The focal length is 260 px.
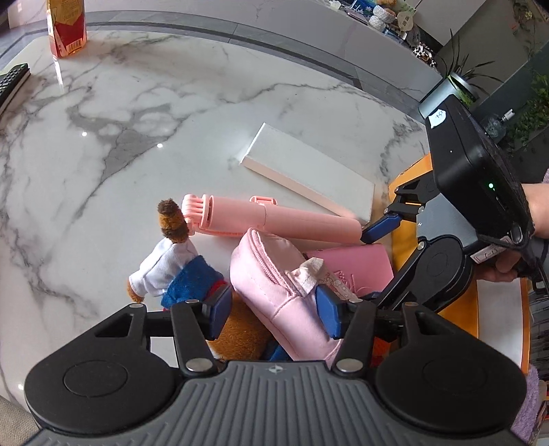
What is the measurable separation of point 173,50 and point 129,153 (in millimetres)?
228

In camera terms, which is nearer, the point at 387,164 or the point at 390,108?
the point at 387,164

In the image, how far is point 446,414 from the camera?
3.5 cm

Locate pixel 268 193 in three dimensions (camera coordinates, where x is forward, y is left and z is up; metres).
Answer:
(0.275, 0.007, 0.038)

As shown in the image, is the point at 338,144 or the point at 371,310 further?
the point at 338,144

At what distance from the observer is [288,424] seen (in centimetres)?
4.1

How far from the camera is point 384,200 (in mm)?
339

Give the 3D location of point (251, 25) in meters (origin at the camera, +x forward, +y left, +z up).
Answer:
(1.194, 0.141, 1.242)

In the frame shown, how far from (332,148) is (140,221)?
0.264 meters

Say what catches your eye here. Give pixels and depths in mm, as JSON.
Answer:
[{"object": "pink pouch", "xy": [274, 277], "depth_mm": 142}, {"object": "white box", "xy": [308, 171], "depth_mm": 269}, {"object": "marble table", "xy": [137, 119], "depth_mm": 254}, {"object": "stuffed toy", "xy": [171, 264], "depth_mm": 160}]

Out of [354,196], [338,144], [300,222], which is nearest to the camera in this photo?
[300,222]

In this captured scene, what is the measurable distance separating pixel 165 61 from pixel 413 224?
0.425 meters

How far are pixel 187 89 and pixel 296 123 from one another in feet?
0.525

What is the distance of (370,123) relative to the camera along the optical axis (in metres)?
0.409

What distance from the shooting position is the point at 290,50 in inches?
47.23

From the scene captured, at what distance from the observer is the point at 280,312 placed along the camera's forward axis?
135 millimetres

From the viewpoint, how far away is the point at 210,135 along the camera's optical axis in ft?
0.917

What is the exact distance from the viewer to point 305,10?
3.552 ft
